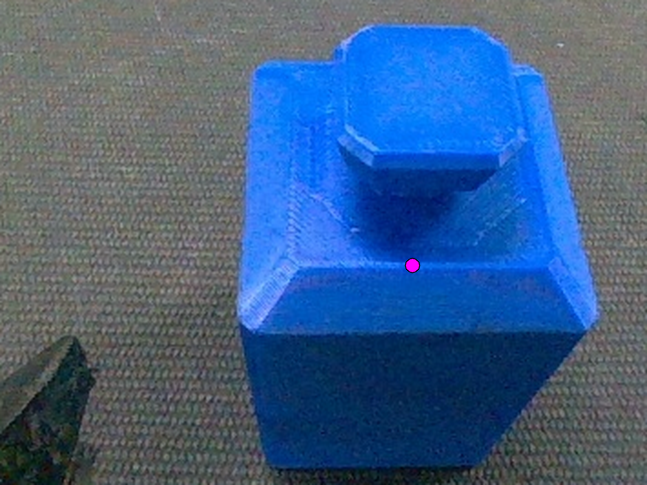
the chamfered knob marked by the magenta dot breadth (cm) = 4.3
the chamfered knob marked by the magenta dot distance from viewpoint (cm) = 9.0
